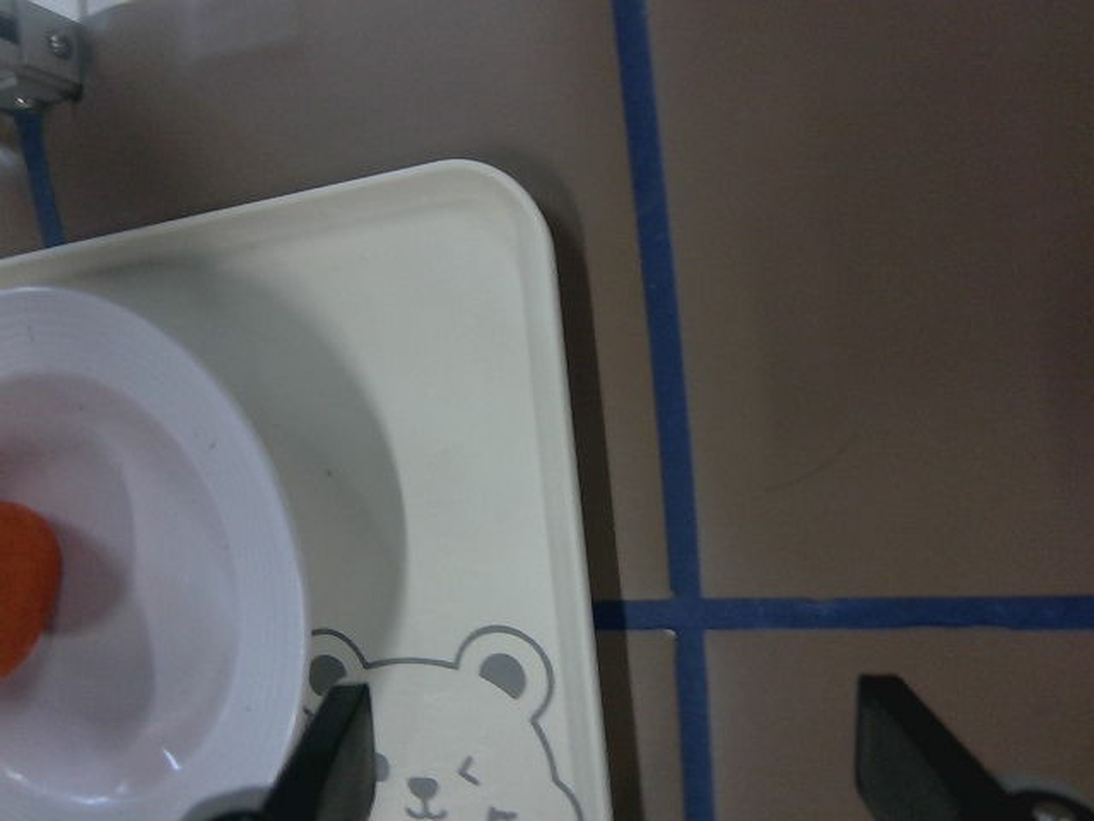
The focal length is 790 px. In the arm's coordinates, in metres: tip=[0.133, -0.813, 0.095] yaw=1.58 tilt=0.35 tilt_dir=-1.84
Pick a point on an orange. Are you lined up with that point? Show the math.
Orange: pixel (28, 543)
Where the gripper would land: (688, 598)
Offset right in the image ~ -0.253 m
Offset up in the image ~ 0.011 m
Image right, in the arm's axes = (cos(yaw), sin(yaw)) = (cos(1.58), sin(1.58)) = (-0.009, 1.000)
Image up, in the arm's axes = (-sin(yaw), cos(yaw)) = (-1.000, -0.009)
Move = offset right * image right + offset up * image up = -0.253 * (-0.009, 1.000) + 0.011 * (-1.000, -0.009) = (-0.009, -0.253) m
Target = tip + move = (0.133, -0.813) + (-0.009, -0.253) = (0.124, -1.066) m
Distance to move = sqrt((-0.009)**2 + (-0.253)**2) = 0.253 m
Lined up (within 0.02 m)? 0.253 >= 0.02, so no
